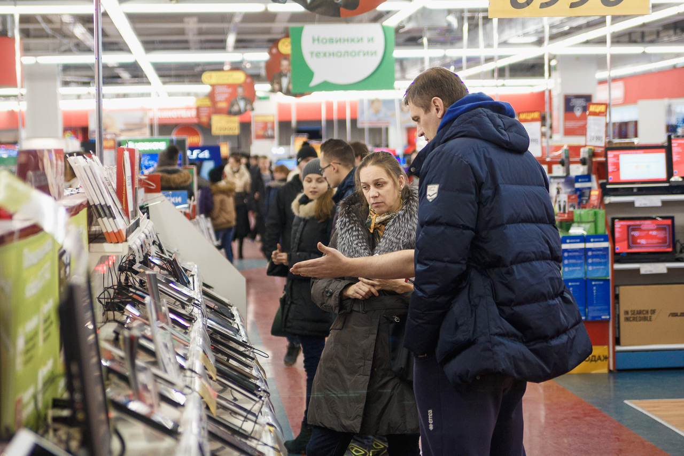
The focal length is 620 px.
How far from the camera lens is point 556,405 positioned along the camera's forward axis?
412 cm

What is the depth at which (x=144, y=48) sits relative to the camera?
1795 cm

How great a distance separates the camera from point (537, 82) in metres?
21.2

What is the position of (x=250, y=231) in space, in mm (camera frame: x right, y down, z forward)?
(-1757, 72, 11797)

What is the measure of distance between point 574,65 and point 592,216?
14.1 metres

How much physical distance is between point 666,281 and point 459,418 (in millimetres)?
4051

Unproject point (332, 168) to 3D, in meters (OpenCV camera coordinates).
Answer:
(-0.05, -0.33, 3.39)

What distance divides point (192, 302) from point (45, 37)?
16.5 meters

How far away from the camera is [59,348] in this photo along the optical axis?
115 cm

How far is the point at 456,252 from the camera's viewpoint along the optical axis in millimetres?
1734

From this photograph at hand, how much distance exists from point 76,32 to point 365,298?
15.1m

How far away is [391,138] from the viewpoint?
80.0 ft

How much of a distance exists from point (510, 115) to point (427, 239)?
54cm

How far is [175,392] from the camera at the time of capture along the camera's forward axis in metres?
1.32

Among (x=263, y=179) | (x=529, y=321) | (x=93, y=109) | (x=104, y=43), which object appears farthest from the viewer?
(x=93, y=109)

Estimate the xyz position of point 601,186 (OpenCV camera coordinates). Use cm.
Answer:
(204, -33, 484)

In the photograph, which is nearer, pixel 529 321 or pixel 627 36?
pixel 529 321

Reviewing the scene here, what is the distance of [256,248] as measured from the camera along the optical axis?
13500mm

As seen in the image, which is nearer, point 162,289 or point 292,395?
point 162,289

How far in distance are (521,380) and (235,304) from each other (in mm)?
2471

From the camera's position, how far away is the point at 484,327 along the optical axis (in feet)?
5.64

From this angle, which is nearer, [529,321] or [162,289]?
[529,321]

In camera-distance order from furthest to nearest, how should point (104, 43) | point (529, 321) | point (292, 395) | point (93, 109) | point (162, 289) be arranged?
point (93, 109) > point (104, 43) > point (292, 395) > point (162, 289) > point (529, 321)
